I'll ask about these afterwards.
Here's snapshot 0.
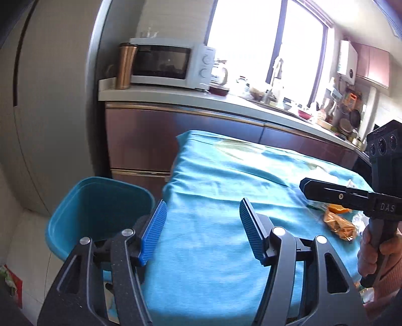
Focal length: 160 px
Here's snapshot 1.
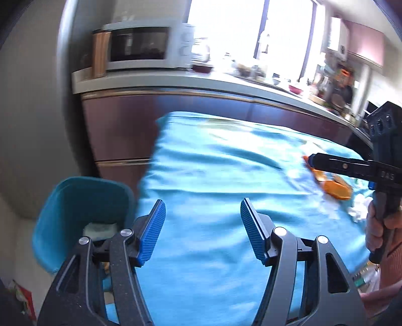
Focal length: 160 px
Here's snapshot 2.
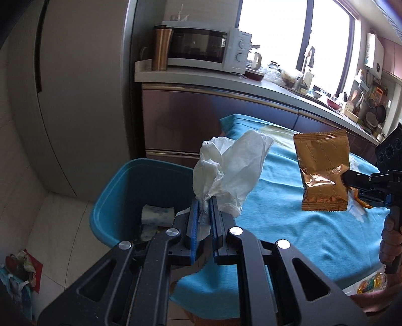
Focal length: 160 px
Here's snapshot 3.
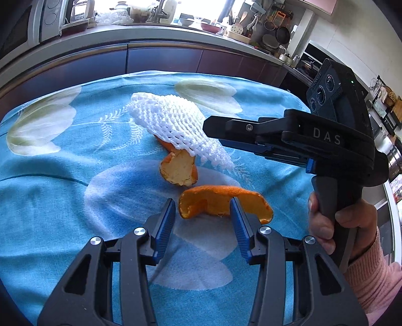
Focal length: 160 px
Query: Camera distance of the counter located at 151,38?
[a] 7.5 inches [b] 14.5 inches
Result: b
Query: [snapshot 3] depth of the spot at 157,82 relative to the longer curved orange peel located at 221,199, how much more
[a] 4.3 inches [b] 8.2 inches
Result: a
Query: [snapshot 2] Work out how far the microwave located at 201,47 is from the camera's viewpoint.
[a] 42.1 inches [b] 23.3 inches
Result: b
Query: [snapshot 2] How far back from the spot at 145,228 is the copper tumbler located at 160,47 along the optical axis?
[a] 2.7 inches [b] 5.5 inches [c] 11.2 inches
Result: b
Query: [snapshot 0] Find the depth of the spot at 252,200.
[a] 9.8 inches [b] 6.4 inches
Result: a
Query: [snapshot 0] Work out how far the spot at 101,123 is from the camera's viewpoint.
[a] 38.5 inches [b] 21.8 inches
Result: b
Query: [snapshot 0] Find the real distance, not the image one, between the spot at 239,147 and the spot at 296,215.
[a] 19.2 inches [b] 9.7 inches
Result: b
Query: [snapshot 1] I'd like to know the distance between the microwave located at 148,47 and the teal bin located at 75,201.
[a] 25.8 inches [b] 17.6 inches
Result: a
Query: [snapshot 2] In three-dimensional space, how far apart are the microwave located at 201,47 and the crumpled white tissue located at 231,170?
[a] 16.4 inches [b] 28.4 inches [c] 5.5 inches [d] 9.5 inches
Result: b
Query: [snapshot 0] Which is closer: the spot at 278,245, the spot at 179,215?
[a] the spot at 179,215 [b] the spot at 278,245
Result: b
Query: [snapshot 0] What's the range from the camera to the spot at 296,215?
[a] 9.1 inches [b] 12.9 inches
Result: a
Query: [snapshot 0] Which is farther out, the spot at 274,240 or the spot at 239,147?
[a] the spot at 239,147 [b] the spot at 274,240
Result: a
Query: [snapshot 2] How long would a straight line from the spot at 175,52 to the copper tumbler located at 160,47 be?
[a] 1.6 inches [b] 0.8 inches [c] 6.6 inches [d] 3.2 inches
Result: c
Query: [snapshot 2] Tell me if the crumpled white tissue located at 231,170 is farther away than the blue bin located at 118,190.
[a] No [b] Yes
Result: a
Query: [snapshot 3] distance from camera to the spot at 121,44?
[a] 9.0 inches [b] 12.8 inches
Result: b
